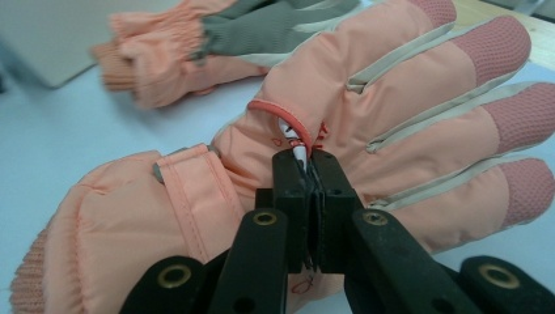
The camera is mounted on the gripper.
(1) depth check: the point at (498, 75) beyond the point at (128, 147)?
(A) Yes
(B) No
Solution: (B) No
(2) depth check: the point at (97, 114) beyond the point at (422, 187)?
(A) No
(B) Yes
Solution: (B) Yes
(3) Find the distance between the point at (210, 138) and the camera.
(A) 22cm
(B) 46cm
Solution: (A) 22cm
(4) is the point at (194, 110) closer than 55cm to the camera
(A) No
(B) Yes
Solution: (B) Yes
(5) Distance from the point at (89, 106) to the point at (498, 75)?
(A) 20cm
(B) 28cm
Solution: (B) 28cm
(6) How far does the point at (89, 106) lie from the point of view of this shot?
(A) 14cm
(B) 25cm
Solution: (B) 25cm
